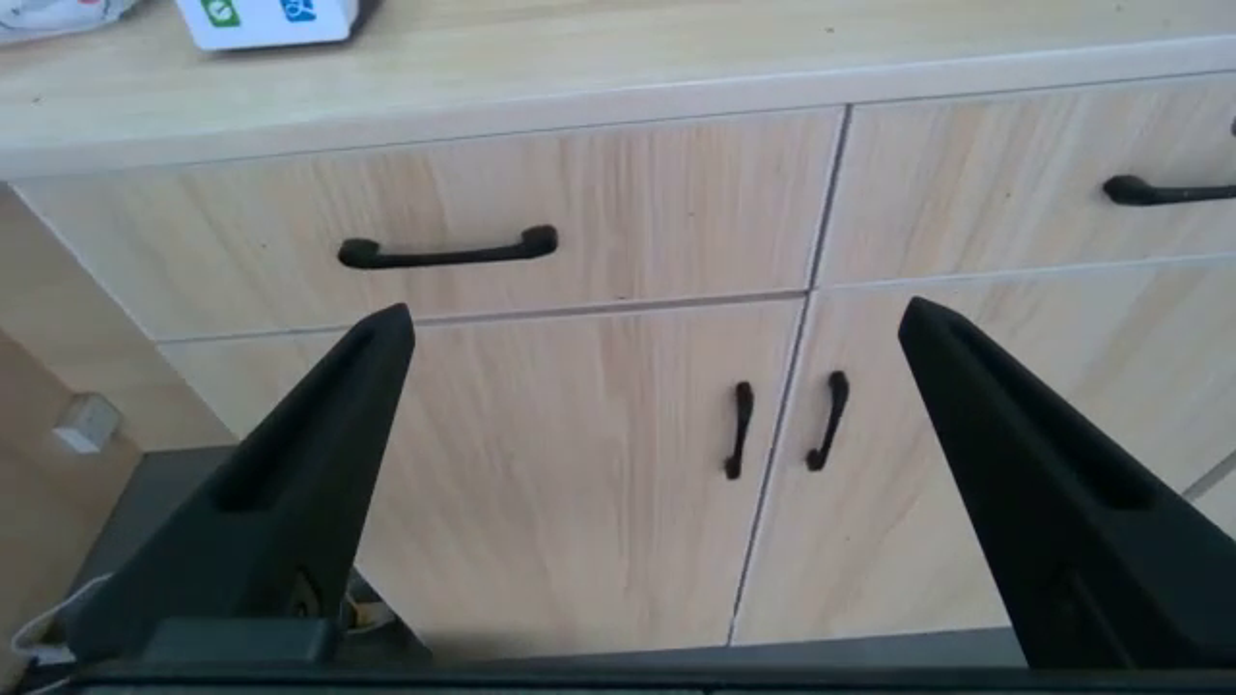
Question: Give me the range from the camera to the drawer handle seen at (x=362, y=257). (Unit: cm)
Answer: I'd estimate 39.0 cm.

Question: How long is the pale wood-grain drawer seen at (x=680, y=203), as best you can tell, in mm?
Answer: It's about 458 mm long.

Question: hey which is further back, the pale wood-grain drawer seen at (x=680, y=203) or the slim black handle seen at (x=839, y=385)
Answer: The slim black handle, it's more distant.

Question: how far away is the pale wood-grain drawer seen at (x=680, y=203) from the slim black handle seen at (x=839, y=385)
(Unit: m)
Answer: Somewhere around 0.261 m.

